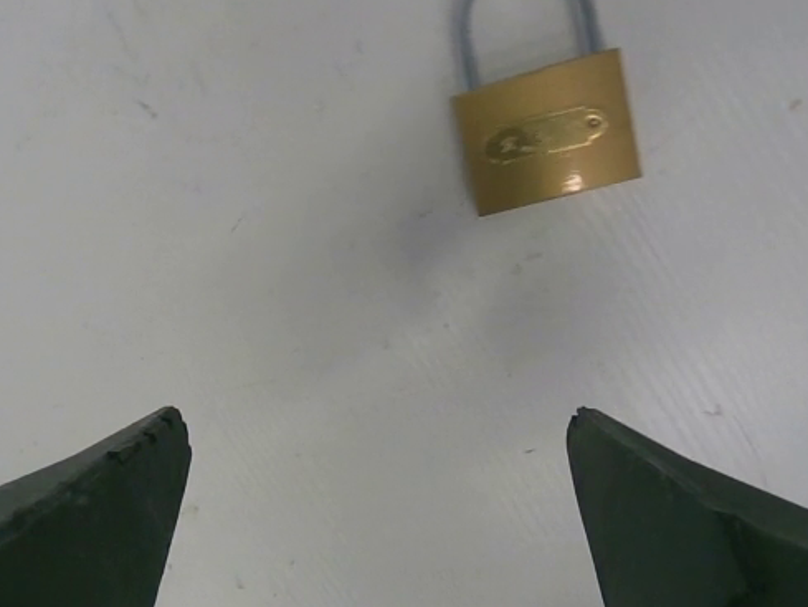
### Should a hand pushing the brass padlock toward the gripper rest on its right side, camera's view?
yes

### If a vertical line through the gripper splits the frame and I delete the piece holding the brass padlock, is it the right or left piece that gets deleted?
right

